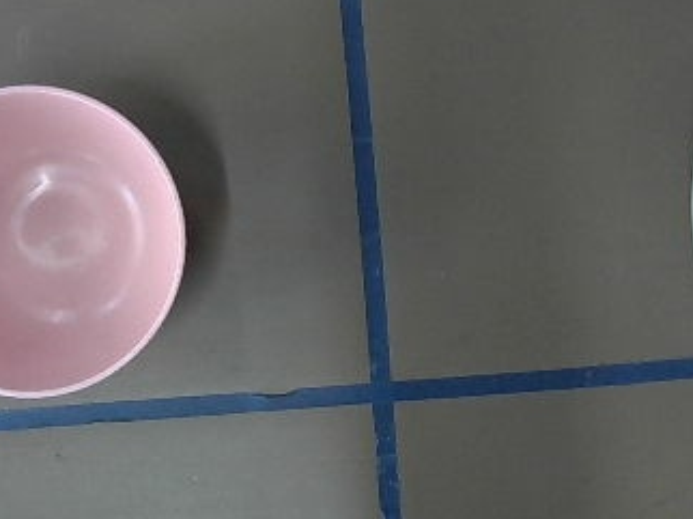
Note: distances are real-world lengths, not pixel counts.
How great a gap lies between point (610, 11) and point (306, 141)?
0.513ft

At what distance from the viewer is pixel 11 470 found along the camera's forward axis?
0.484 metres

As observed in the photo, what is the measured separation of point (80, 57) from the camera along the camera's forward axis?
47.3cm

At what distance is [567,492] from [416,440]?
76mm

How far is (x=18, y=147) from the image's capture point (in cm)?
45.4

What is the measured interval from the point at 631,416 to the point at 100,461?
10.11 inches

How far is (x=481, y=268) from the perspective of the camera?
481 mm

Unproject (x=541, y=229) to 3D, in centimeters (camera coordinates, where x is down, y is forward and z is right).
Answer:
(-1.5, 48.0, 9.3)

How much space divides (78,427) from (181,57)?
7.36 inches

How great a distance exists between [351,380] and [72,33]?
21.6 centimetres

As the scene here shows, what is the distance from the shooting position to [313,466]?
48.6 centimetres

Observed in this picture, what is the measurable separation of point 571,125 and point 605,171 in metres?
0.027

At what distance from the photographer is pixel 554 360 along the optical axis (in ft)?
1.589

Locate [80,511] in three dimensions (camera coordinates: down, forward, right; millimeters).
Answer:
(123, 486, -130)

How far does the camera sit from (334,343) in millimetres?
482

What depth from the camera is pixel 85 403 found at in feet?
1.584

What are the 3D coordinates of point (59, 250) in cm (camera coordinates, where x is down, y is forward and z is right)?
(-0.4, 47.2, -13.8)

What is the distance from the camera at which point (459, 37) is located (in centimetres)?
47.4
